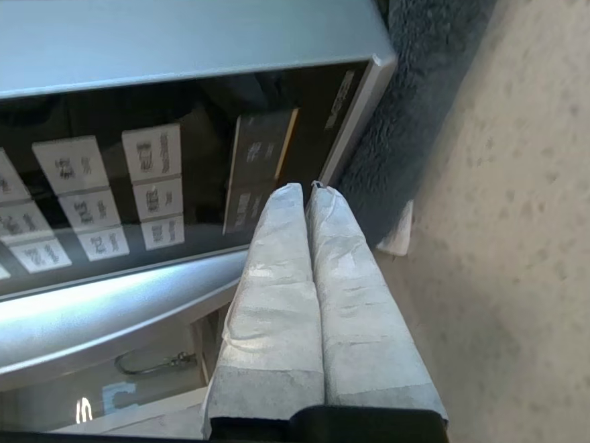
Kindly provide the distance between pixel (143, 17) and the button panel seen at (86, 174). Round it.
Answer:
4 cm
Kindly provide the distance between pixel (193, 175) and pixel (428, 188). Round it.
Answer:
8 cm
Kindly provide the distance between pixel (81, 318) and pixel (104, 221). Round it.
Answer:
5 cm
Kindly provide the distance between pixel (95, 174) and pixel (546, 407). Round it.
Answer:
13 cm
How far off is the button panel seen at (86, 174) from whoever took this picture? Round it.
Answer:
11 cm
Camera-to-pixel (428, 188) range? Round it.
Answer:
15 cm
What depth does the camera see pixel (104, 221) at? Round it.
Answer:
13 cm
